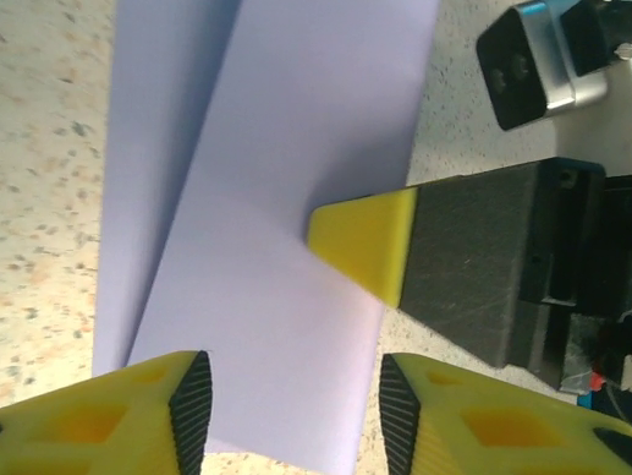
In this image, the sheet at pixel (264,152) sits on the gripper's left.
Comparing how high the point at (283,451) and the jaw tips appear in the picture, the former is lower.
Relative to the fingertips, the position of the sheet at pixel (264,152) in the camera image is higher.
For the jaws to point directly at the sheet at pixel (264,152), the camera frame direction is up.
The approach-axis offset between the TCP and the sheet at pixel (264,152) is 9 cm.
